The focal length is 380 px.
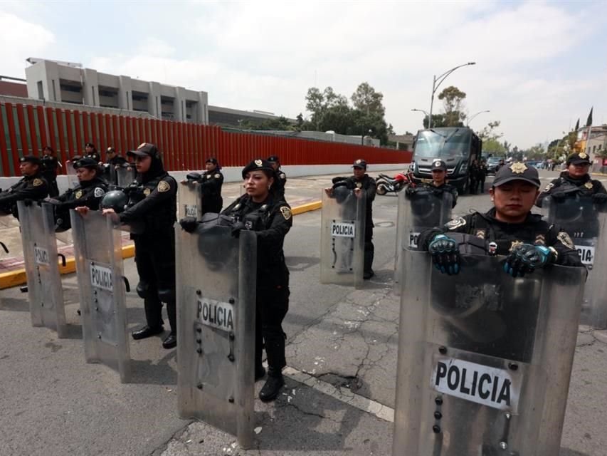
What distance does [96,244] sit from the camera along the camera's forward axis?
2.97 meters

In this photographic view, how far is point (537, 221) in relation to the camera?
2.19 meters

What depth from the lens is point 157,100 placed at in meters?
57.7

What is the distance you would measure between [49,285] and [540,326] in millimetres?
4148

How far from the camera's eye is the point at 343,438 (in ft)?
7.98

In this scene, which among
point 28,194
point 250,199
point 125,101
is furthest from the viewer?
point 125,101

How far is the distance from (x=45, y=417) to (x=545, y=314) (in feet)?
10.1

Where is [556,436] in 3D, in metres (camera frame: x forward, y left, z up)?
(1.64, -1.09, -0.90)

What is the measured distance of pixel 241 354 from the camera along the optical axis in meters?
2.22

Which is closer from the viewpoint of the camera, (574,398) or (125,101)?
(574,398)

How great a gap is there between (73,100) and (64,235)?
56.2 m

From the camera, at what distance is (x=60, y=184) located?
10.8 m

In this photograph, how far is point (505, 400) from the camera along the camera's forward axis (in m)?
1.70

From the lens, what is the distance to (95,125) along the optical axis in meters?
12.5

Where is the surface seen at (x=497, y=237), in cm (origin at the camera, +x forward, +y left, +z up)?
(220, -112, -6)

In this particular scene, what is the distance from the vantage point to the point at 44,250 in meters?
3.62

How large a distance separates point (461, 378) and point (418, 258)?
599 millimetres

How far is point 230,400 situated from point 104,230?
162cm

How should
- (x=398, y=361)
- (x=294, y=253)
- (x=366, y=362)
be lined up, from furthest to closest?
(x=294, y=253) > (x=366, y=362) > (x=398, y=361)

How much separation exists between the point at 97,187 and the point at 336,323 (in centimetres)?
288

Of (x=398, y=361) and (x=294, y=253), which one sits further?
(x=294, y=253)

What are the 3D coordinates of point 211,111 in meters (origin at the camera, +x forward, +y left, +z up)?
(74.77, 18.36, 23.26)

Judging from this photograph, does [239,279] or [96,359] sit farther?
[96,359]
